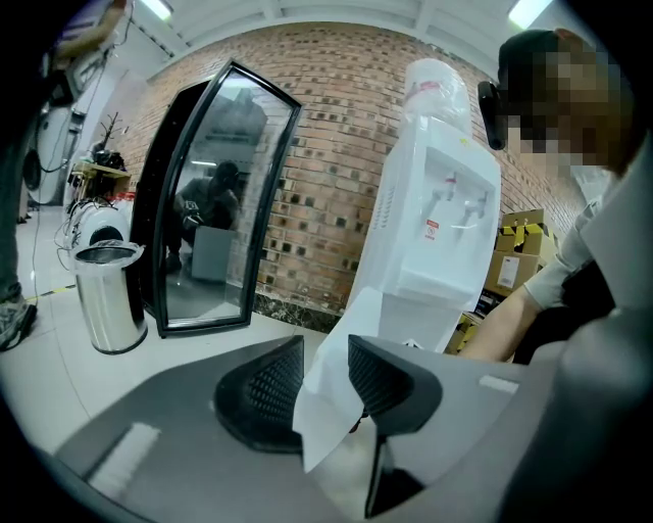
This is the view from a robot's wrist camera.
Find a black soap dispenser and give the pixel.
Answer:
No black soap dispenser in this image.
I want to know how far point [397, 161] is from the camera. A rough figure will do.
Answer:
368 mm.
